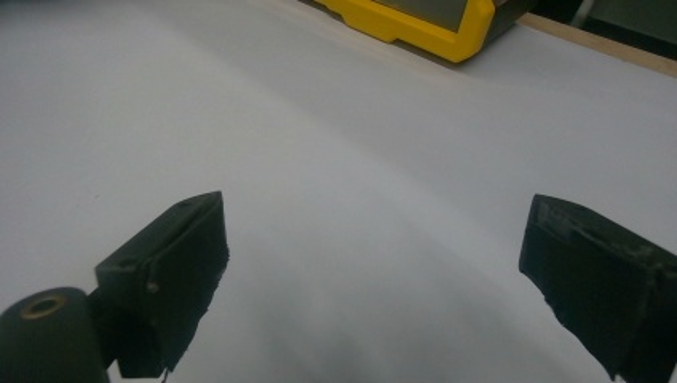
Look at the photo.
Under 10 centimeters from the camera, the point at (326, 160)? No.
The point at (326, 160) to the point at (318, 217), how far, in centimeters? 4.4 centimeters.
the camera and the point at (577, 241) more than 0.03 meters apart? Yes.
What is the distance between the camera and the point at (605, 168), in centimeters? 22.2 centimeters.
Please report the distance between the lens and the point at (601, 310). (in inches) 2.7 inches.
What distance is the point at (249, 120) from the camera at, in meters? 0.234 meters.
